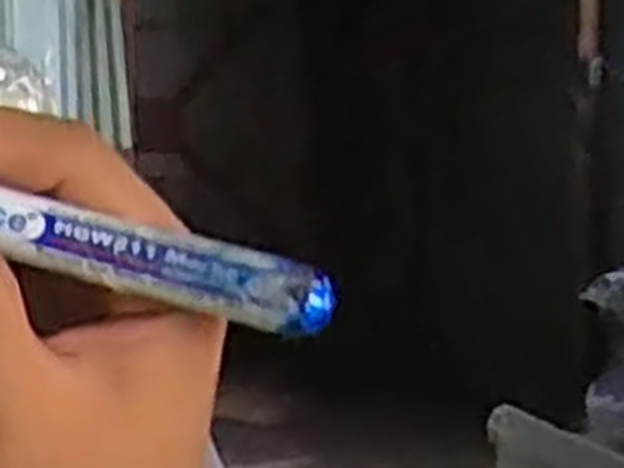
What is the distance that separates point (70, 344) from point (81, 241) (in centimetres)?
2.8

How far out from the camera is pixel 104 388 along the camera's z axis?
26.2cm

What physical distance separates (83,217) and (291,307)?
4.9 centimetres

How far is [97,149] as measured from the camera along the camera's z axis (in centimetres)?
27.6

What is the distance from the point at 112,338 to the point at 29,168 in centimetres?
4.2

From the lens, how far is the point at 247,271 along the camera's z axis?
0.265m

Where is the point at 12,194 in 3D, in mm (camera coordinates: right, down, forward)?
(-64, -8, 262)

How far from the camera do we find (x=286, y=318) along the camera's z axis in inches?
10.45

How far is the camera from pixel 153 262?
261 mm

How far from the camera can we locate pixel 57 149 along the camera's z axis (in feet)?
0.886

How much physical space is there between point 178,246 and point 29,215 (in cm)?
3.2

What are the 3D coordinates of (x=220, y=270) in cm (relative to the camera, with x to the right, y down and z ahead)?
(-2.0, 0.8, 26.3)

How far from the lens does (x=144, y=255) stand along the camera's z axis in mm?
261

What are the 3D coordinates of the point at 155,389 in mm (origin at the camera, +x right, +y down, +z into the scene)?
(-34, 34, 272)

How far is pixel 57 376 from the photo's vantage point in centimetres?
25.4

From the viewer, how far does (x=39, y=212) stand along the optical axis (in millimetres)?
262
